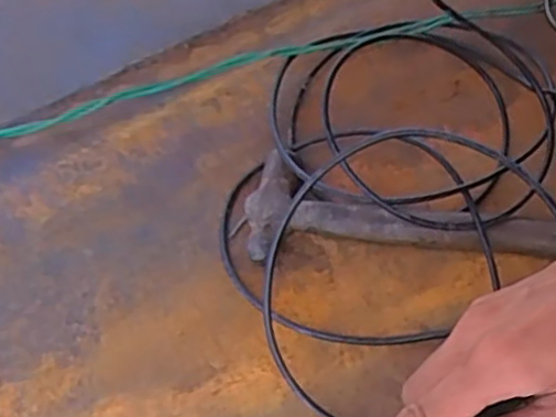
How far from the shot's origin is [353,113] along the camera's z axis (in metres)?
0.588

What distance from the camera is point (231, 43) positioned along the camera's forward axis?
63.6 centimetres

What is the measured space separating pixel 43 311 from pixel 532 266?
1.120ft

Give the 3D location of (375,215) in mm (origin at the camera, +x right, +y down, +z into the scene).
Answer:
(69, 5, 497)

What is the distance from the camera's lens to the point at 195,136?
0.580 meters

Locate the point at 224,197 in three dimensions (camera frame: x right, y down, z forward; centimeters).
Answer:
(-4.0, -0.8, 54.6)

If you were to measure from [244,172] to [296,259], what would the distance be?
88 millimetres

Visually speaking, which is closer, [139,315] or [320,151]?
[139,315]

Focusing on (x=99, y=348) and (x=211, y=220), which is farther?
(x=211, y=220)

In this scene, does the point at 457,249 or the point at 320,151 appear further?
the point at 320,151

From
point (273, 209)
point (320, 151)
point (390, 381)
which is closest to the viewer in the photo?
point (390, 381)

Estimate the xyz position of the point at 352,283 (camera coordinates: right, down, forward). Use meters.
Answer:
(0.053, 0.053, 0.497)

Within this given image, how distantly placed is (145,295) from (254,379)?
100mm

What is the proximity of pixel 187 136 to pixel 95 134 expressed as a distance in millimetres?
73

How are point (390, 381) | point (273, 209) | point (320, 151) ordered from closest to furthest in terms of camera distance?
point (390, 381) < point (273, 209) < point (320, 151)

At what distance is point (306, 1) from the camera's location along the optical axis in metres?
0.653

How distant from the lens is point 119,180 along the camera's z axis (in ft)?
1.842

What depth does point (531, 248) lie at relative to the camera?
481 millimetres

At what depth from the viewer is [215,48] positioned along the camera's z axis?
634 mm

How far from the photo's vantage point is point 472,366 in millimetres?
287

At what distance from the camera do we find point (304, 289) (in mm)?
496

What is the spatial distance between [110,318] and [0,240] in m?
0.109

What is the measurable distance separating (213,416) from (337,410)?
0.258 ft
